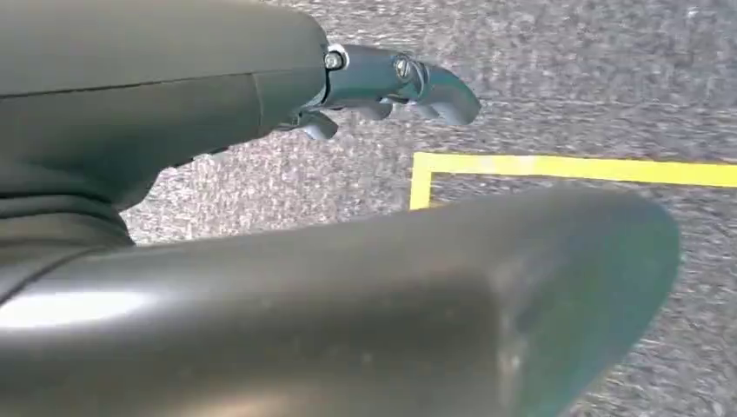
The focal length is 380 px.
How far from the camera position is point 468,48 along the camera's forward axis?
2.414ft

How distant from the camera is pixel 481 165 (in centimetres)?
73.2

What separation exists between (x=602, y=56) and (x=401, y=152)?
396mm

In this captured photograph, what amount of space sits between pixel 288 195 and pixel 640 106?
70.5cm

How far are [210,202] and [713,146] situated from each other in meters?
1.02

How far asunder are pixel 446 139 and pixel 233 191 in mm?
524

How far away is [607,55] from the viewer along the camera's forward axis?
658 mm

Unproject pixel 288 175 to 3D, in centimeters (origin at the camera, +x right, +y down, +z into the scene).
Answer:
(-18.3, -8.1, 87.2)

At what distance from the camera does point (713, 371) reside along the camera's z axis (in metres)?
0.62

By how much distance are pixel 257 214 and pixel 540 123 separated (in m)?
0.64

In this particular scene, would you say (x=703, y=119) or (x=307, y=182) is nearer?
(x=703, y=119)

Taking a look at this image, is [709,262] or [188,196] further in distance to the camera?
[188,196]

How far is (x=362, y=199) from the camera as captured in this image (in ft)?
2.66

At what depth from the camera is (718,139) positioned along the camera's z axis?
0.61m

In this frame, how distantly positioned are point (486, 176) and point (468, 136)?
0.09 meters

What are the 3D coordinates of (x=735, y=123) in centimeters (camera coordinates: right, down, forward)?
(59.3, -14.0, 60.3)

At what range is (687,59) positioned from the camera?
62.1cm

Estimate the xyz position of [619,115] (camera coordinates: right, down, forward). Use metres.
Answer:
(0.441, -0.166, 0.655)

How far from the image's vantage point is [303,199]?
2.820 ft

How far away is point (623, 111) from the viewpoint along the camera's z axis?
25.70 inches

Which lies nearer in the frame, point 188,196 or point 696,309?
point 696,309
